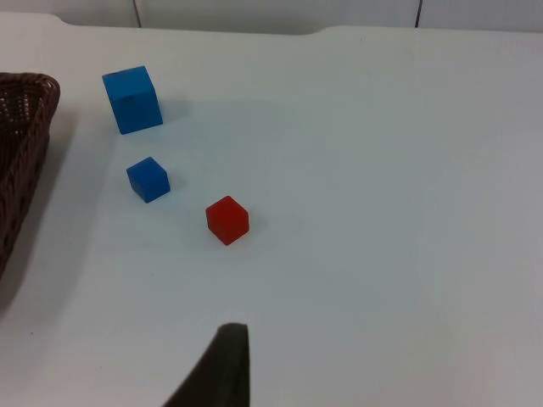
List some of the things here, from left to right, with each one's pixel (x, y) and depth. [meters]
- brown wicker basket: [28, 102], 0.550 m
- blue cube: [131, 94], 0.564 m
- blue cube: [146, 177], 0.511 m
- red cube: [226, 219], 0.474 m

